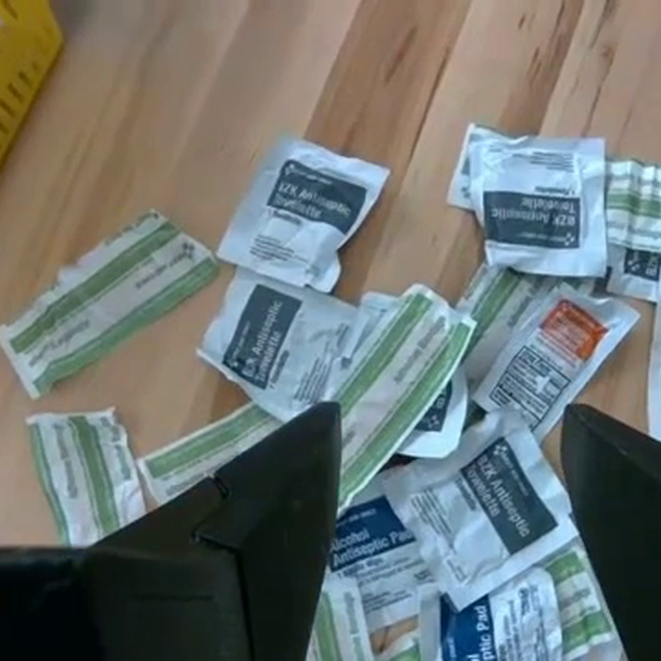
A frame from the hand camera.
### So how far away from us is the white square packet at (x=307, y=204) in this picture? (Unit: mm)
About 229 millimetres

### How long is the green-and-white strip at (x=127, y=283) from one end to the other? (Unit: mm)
About 82 millimetres

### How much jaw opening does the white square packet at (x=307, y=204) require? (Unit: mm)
About 44 millimetres

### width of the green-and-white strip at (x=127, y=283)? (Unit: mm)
About 34 millimetres

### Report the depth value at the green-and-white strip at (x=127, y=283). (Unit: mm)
About 226 millimetres

